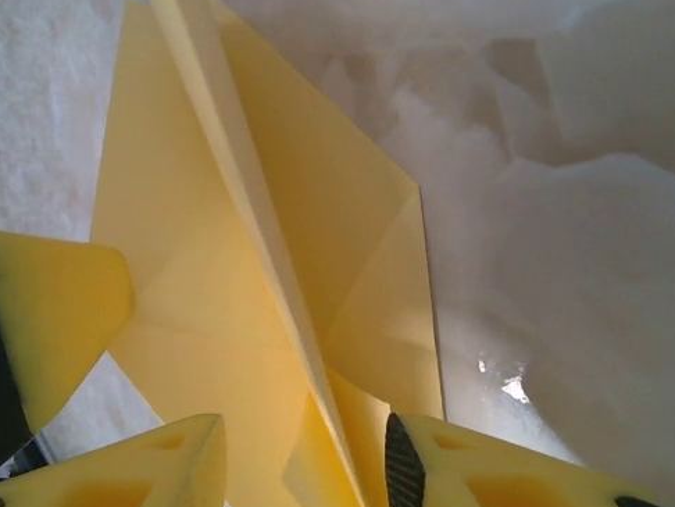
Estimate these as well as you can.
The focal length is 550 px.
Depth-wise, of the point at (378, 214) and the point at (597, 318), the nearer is the point at (597, 318).
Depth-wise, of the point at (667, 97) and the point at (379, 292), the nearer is the point at (667, 97).
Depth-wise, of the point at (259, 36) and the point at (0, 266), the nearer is the point at (0, 266).
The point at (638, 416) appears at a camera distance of nine centimetres.
